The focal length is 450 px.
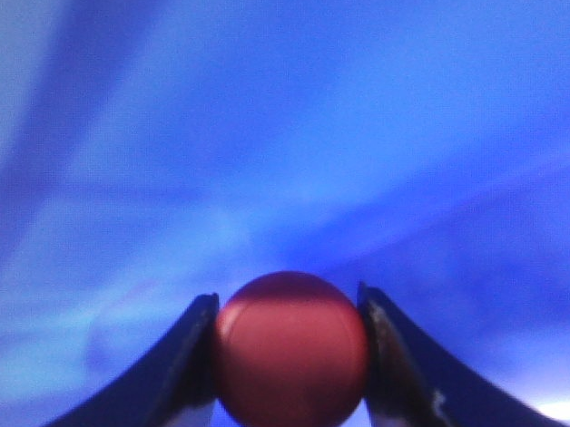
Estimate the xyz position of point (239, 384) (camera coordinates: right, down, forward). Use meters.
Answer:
(-0.009, 0.035, 0.093)

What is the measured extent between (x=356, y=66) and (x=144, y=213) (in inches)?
2.43

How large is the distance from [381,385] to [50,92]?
8.2 cm

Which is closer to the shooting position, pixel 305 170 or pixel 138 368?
pixel 138 368

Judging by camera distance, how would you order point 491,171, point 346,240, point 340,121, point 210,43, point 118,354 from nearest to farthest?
point 210,43
point 340,121
point 491,171
point 346,240
point 118,354

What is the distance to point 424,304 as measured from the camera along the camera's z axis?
0.161 m

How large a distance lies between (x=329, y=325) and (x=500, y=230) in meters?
0.078

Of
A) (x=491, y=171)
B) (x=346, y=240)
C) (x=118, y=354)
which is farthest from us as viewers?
(x=118, y=354)

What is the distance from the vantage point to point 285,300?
0.099m

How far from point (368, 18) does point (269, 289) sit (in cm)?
6.0

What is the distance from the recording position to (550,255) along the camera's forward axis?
133 millimetres

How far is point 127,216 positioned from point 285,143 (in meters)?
0.044

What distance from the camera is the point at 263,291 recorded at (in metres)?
0.101

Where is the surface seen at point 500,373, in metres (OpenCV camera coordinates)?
(0.067, 0.049, 0.142)

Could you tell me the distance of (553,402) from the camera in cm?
13.0

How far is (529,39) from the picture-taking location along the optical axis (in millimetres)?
72

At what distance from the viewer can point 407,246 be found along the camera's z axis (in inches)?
6.54

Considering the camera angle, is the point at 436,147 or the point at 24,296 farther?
the point at 24,296

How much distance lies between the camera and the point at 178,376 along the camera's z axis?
7.8 cm

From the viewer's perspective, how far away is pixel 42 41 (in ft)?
0.195

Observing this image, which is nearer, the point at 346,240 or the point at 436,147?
the point at 436,147

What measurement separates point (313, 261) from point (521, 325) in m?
0.072

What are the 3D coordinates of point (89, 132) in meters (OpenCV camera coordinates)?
(-0.034, -0.014, 0.077)
